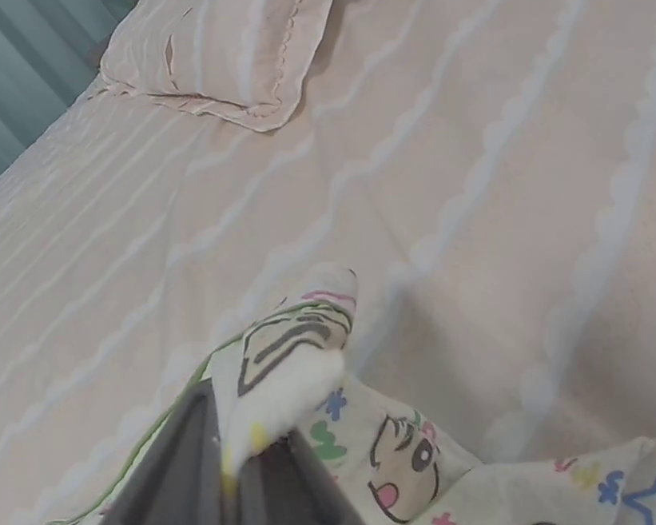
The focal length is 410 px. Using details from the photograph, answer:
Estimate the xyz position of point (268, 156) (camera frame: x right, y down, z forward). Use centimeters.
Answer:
(-4.7, -8.6, 32.8)

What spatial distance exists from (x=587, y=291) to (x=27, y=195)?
2.534ft

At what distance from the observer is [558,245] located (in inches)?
7.44

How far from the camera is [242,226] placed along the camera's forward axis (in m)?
0.29

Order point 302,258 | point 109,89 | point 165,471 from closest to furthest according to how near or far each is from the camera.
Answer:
1. point 165,471
2. point 302,258
3. point 109,89

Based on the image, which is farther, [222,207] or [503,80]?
[222,207]

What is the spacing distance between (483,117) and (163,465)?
25.5cm

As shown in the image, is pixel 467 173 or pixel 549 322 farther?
pixel 467 173

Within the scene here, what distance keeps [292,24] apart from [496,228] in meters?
0.30

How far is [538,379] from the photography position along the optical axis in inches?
6.42

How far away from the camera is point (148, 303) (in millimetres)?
285

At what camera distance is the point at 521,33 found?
0.914 ft

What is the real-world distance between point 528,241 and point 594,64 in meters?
0.14

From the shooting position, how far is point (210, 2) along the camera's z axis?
0.38 meters

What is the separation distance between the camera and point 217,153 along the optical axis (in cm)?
36.6

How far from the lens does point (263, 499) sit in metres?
0.07

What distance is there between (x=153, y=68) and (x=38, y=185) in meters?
0.32

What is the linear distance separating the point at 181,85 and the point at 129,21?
42.4cm

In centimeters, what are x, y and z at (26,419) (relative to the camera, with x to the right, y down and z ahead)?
(-22.0, 13.4, 26.2)

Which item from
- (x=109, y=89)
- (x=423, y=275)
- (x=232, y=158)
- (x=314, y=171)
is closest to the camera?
(x=423, y=275)

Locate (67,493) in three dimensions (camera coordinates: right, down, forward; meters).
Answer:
(-0.146, 0.150, 0.210)

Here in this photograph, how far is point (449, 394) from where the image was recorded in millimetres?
174

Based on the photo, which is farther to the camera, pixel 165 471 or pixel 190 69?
pixel 190 69
